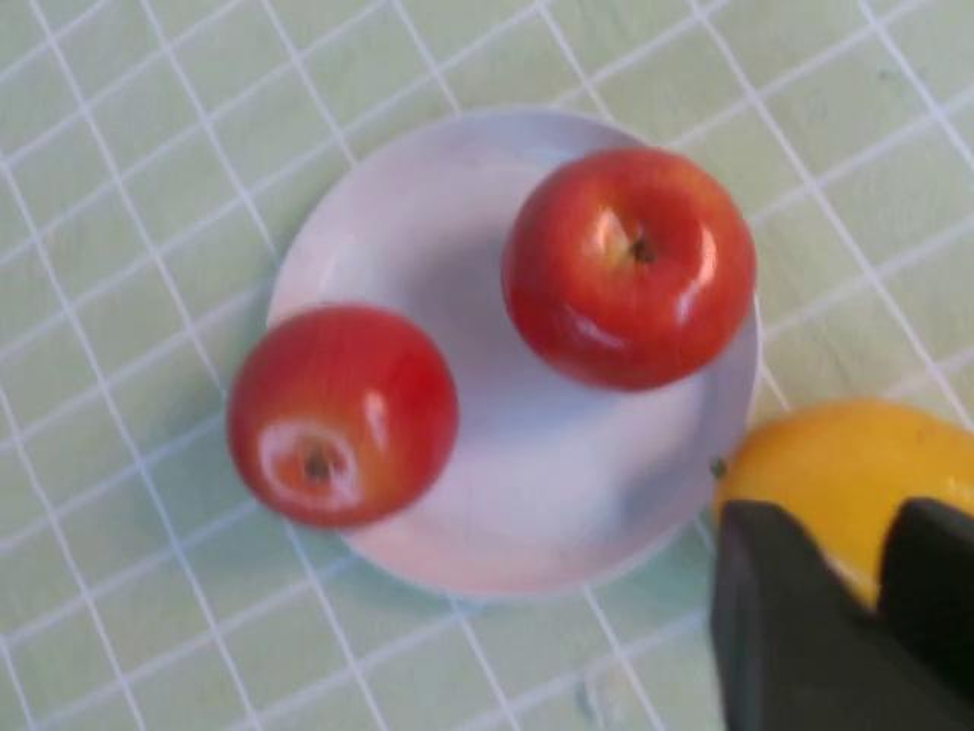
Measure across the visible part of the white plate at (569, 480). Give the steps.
Actual size: about 18.2 cm
Edge pixels: (442, 124), (605, 577)
Size in the image = sqrt((605 - 442)^2 + (577 - 124)^2) = 481 px
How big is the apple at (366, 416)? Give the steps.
Actual size: about 7.5 cm
Edge pixels: (227, 416), (457, 416)
Size in the image = 457 - 227 = 230 px
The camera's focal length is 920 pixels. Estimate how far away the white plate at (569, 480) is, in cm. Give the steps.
Depth = focal length * actual size / size in the image = 920 * 18.2 / 481 = 34.8 cm
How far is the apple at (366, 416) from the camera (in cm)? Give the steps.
Depth = focal length * actual size / size in the image = 920 * 7.5 / 230 = 30.0 cm
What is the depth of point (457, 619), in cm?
35.2
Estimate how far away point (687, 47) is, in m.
0.349
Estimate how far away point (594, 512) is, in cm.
34.1
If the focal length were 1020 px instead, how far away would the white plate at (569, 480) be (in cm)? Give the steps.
Depth = focal length * actual size / size in the image = 1020 * 18.2 / 481 = 38.6 cm
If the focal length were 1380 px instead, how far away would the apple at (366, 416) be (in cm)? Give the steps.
Depth = focal length * actual size / size in the image = 1380 * 7.5 / 230 = 45.0 cm
